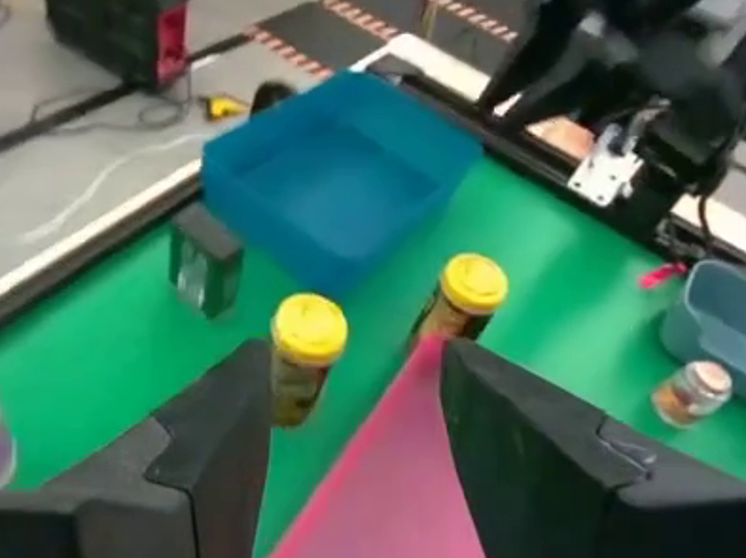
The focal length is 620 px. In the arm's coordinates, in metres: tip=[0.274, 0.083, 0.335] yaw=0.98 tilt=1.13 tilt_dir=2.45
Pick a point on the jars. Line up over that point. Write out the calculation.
Jars: at (307, 348)
Going straight down, the gripper lands: below the picture
Error right in the picture ≈ 0.039 m
Error up in the picture ≈ 0.170 m
Picture right, in the arm's axes = (cos(yaw), sin(yaw)) = (cos(0.98), sin(0.98)) = (0.557, 0.830)
Picture up, in the arm's axes = (-sin(yaw), cos(yaw)) = (-0.830, 0.557)
Move = error right × picture right + error up × picture up = 0.039 × (0.557, 0.830) + 0.170 × (-0.830, 0.557) = (-0.119, 0.127) m
New position = tip + move = (0.274, 0.083) + (-0.119, 0.127) = (0.155, 0.210) m
Distance to move = √((-0.119)² + 0.127²) = 0.174 m
Already lined up (within 0.02 m)? 0.174 ≥ 0.02, so no
